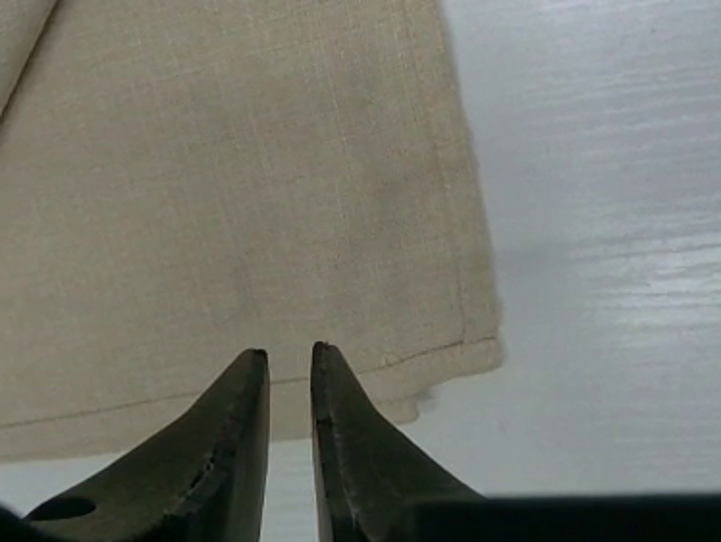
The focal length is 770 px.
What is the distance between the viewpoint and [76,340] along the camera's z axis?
0.796 feet

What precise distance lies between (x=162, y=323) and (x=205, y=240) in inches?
1.24

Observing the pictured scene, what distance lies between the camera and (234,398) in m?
0.11

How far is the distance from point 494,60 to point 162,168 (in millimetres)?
99

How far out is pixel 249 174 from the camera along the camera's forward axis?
219mm

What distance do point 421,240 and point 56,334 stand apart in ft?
0.40

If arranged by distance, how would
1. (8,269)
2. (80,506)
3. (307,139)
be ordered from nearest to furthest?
(80,506)
(307,139)
(8,269)

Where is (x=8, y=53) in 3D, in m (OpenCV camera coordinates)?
(-0.104, -0.064, 0.218)

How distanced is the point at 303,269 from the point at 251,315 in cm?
2.3

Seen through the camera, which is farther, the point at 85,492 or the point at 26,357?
the point at 26,357

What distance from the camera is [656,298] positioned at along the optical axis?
21.2cm

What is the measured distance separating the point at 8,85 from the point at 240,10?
0.07 metres

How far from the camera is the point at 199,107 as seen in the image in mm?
215

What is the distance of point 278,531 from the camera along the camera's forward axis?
0.25 meters

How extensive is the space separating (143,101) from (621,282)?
0.472ft

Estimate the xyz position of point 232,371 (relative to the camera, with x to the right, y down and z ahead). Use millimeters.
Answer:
(-22, 17, 128)

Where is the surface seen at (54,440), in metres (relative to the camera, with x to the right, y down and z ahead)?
(-0.105, 0.058, 0.255)

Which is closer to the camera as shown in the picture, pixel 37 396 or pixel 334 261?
pixel 334 261

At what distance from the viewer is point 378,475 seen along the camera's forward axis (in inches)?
3.34

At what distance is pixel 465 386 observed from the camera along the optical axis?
22.8 centimetres

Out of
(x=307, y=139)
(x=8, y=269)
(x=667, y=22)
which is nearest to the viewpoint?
(x=667, y=22)

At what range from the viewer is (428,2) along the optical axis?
19.9 centimetres

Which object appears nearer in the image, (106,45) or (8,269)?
(106,45)
